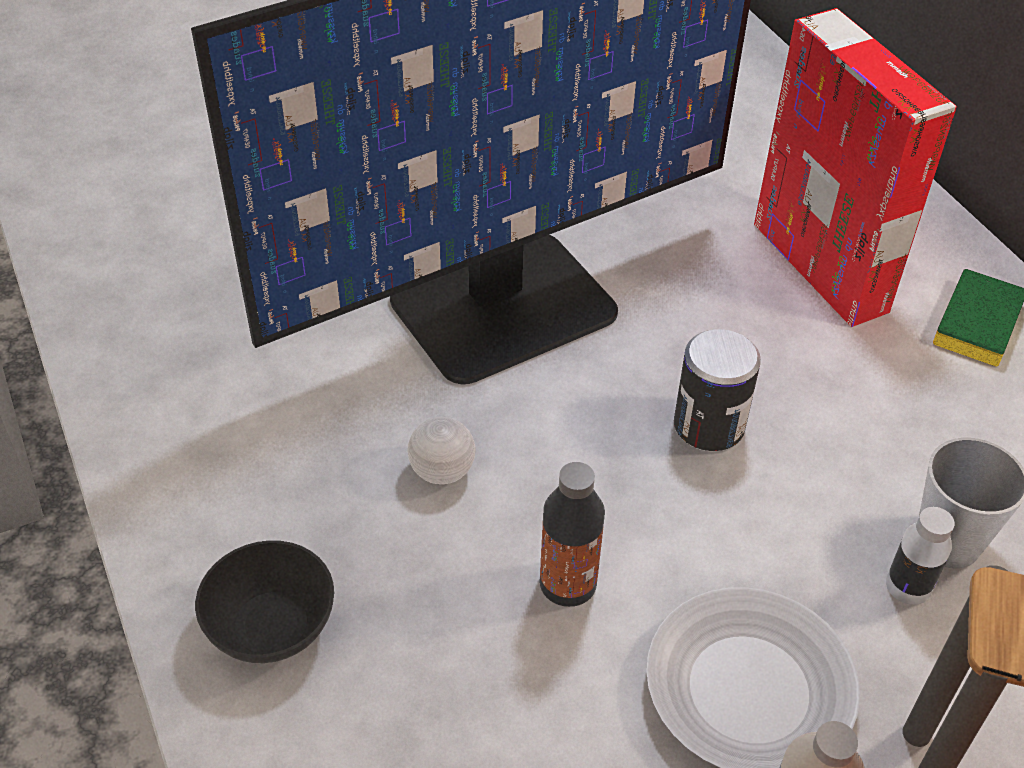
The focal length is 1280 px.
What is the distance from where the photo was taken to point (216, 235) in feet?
4.99

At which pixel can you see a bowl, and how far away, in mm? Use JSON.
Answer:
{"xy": [265, 601], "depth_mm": 1174}

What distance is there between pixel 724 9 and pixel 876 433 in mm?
464

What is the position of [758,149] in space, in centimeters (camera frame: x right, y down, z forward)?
(31.8, -30.2, 164.8)

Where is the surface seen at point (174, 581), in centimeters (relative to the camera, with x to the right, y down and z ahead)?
(-31.4, 18.4, 119.2)

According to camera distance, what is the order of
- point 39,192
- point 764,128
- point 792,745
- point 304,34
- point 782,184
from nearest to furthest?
point 792,745 < point 304,34 < point 782,184 < point 39,192 < point 764,128

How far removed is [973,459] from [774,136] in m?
0.45

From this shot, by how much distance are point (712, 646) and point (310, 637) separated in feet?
1.17

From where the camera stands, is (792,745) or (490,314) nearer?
(792,745)

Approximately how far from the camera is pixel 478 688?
1121 millimetres

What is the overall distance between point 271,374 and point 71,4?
2.699 ft

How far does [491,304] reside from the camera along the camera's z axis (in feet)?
4.70

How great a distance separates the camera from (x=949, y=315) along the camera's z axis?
1.41 meters

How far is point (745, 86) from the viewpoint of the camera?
1.74 metres

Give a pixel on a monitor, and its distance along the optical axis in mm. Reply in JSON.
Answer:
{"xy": [454, 155], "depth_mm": 1244}

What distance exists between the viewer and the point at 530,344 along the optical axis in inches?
54.81

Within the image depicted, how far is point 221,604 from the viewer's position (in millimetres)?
1155

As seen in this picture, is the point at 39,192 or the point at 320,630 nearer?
the point at 320,630

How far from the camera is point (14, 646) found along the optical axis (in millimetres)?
1922
